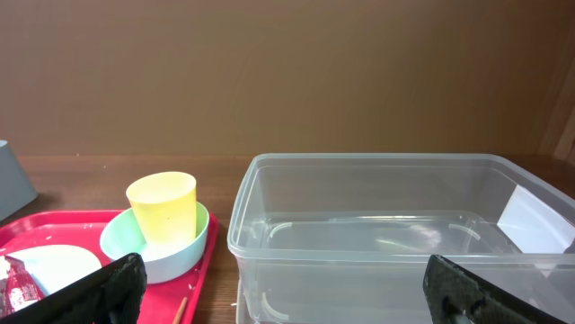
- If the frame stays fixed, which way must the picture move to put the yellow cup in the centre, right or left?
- right
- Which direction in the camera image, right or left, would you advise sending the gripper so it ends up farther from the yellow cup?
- right
